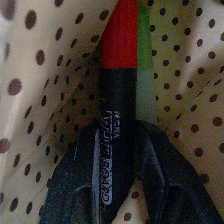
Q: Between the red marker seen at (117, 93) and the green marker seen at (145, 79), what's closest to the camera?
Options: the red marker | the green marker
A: the red marker
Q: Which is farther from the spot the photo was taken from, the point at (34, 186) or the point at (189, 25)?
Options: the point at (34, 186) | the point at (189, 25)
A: the point at (189, 25)
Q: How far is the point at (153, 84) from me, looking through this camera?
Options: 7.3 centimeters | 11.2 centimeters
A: 11.2 centimeters
